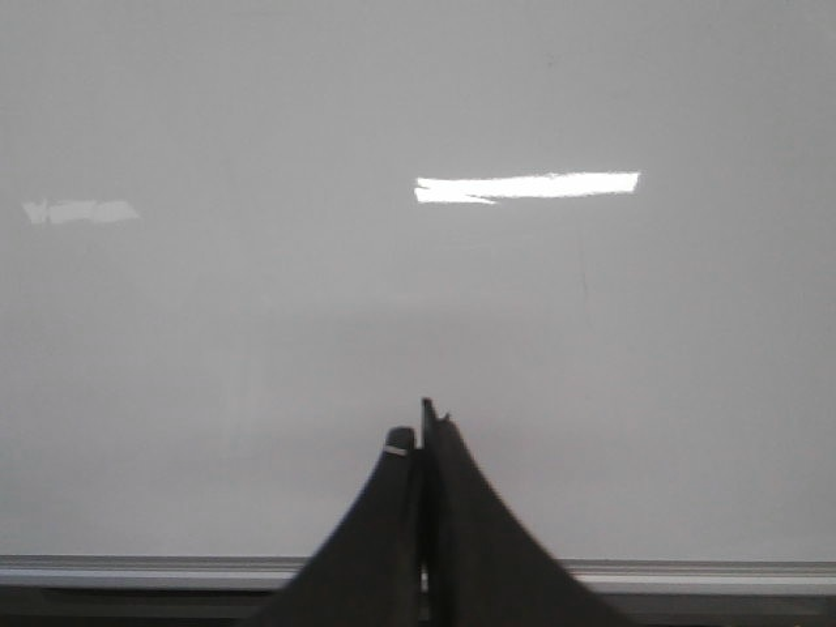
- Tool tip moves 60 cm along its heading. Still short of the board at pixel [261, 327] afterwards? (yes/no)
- No.
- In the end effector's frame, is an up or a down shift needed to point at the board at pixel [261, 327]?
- Down.
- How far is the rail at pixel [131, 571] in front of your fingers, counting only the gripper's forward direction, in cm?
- 20.1 cm.
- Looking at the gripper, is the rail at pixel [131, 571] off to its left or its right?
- Left.
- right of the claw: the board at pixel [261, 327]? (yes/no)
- No.
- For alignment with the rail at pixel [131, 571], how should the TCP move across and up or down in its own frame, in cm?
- Left 17.0 cm / down 21.2 cm.
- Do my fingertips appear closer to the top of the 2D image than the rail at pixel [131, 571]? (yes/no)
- Yes.
